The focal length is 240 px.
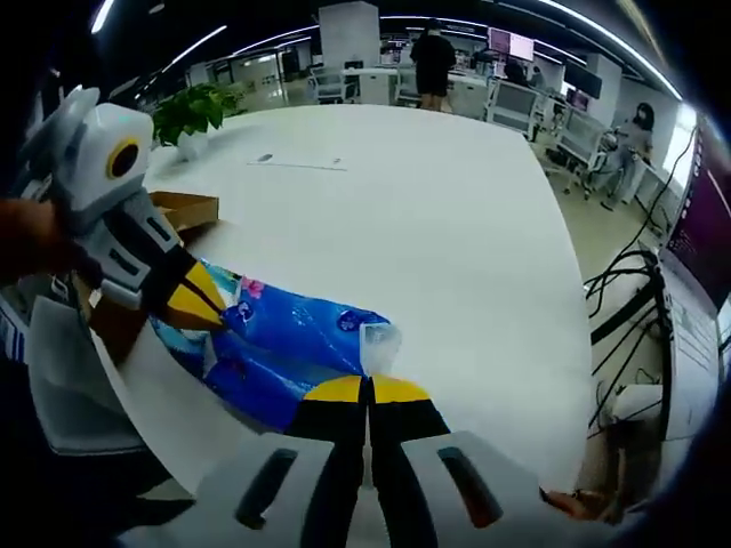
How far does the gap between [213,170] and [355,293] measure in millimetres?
604

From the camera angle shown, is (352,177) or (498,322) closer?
(498,322)

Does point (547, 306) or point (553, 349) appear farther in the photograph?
point (547, 306)

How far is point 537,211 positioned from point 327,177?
1.350 feet

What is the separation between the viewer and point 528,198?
38.7 cm

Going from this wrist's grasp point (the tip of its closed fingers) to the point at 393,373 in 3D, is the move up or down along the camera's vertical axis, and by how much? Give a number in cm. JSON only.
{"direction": "down", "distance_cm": 4.2}

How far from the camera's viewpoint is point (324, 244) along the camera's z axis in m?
0.322

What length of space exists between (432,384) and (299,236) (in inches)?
10.16

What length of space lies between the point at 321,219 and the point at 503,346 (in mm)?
300

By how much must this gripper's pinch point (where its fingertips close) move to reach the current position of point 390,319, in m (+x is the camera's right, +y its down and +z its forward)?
(0.013, -0.004, 0.119)

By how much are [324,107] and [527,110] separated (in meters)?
1.964

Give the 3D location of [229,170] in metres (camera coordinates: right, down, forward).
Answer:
(-0.366, -0.266, 0.527)

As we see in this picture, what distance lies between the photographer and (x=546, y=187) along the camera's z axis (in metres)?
0.419

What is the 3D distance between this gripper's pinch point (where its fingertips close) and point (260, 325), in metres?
0.079

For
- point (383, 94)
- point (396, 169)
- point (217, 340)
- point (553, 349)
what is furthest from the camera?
point (383, 94)

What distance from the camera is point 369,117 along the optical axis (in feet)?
2.347

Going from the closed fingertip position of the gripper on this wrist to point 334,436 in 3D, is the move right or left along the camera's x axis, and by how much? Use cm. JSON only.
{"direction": "left", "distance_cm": 2.1}

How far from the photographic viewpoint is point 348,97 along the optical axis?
273.6cm

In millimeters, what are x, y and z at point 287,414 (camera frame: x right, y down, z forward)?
(-47, 86, 119)

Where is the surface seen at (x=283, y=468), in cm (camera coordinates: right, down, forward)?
(-2.2, 5.2, 4.4)

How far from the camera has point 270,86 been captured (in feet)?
13.743

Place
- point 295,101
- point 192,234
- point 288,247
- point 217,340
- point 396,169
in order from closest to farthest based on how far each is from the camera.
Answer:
point 217,340, point 288,247, point 192,234, point 396,169, point 295,101

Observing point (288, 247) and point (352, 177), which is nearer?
point (288, 247)

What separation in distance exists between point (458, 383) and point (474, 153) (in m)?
0.540

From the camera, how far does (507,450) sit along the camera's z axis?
0.146 m

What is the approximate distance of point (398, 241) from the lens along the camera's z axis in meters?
0.319

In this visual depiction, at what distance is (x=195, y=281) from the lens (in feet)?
0.456
